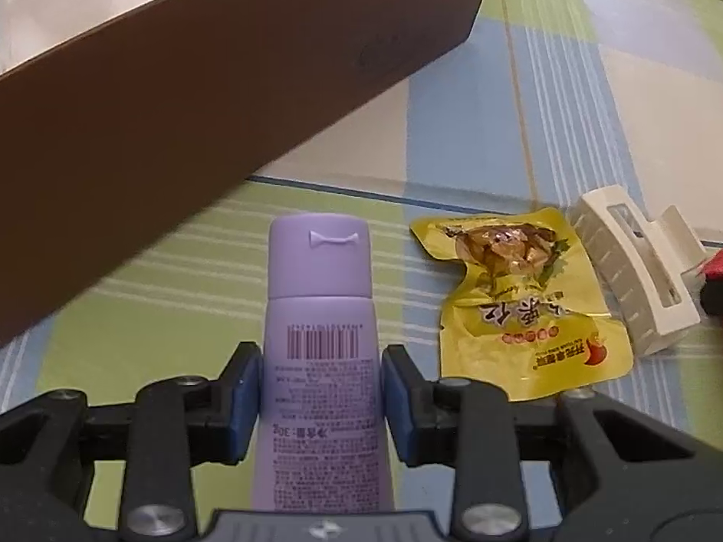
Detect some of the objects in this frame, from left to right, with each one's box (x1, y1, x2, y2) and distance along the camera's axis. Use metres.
- yellow snack packet: [412, 209, 633, 400]; 0.231 m
- white plastic holder: [572, 185, 709, 356]; 0.247 m

